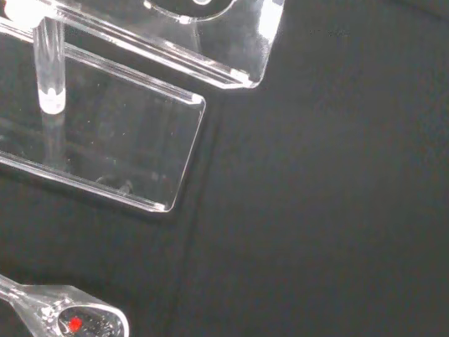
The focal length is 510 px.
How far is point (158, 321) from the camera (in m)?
0.341
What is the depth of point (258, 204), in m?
0.393
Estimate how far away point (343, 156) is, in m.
0.435
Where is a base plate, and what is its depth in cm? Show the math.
Location: (119, 144)
Edges: (57, 181), (98, 57)
Size in the image = √((98 − 57)² + (181 − 57)²) = 131 px
Actual size ≈ 9.8 cm
Depth = focal length × actual size / size in the image = 510 × 9.8 / 131 = 38.2 cm
